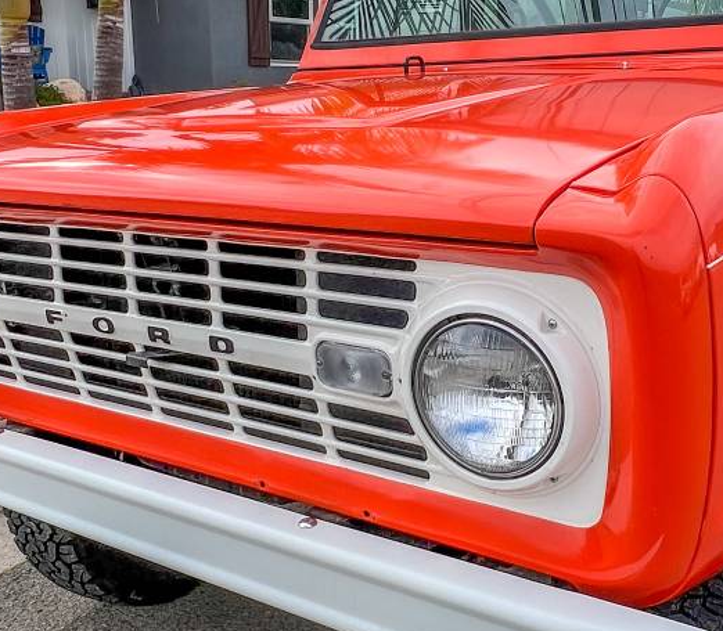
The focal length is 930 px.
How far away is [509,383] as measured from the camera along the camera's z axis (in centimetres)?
121

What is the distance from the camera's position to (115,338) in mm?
1594

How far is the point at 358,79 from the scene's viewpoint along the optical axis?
8.67 ft

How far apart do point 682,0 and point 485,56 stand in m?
0.56

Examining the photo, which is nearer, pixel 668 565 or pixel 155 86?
pixel 668 565

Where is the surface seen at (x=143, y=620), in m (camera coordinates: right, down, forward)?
(-0.56, 0.79, 2.51)

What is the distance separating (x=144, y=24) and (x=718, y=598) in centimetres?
1396

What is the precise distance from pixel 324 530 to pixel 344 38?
2.02 metres

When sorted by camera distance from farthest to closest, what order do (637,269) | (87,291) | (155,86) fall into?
(155,86)
(87,291)
(637,269)

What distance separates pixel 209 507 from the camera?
1.46m

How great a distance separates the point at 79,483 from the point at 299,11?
13879 mm

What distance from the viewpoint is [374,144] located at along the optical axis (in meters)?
1.40

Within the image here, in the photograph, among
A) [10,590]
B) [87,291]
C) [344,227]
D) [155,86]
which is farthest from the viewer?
[155,86]

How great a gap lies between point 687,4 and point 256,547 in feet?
5.97

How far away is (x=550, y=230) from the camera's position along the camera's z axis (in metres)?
1.08

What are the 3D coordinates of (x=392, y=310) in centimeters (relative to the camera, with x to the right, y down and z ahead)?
(4, -1, 128)

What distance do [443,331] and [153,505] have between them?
0.60 meters

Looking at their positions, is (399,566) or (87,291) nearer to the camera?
(399,566)

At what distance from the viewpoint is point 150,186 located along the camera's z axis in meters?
1.45

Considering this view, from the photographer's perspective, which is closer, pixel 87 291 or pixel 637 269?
pixel 637 269

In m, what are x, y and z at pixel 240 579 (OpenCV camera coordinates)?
(-0.18, 0.40, 1.46)

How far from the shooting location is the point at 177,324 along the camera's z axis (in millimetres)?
1509

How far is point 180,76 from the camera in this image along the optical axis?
45.5 feet
